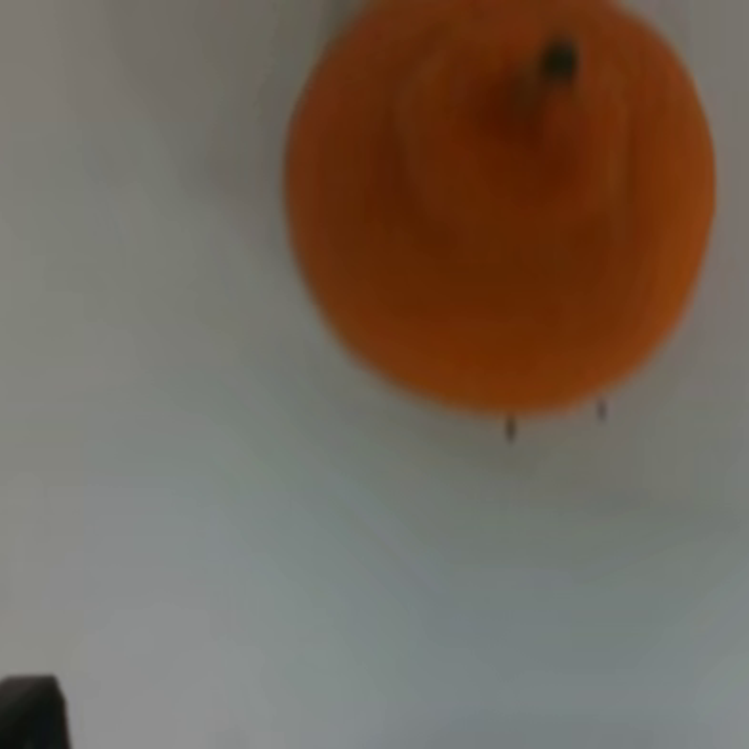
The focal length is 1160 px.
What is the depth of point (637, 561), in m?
0.269
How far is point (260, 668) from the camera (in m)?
0.272
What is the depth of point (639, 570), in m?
0.269
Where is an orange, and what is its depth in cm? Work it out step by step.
Position in the image: (500, 199)
Endpoints: (288, 212), (711, 212)
Apparent size = 711 - 288 = 423 px
Actual size ≈ 9.1 cm
Distance = focal length * actual size / apparent size = 1160 * 9.1 / 423 = 25.0 cm
